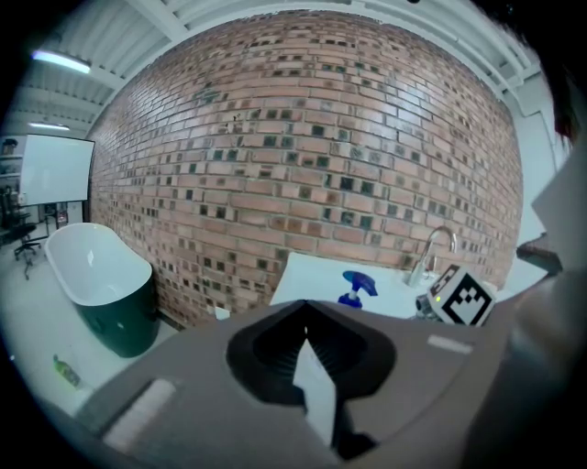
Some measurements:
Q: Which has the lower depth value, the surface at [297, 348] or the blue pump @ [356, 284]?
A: The surface at [297, 348]
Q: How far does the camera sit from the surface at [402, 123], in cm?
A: 37.8cm
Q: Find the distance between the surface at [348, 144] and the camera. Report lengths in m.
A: 0.425m
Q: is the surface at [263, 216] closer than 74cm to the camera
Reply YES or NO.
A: YES
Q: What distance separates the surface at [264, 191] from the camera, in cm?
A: 48.6cm
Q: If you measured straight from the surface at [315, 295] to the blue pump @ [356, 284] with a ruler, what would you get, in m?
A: 0.269m
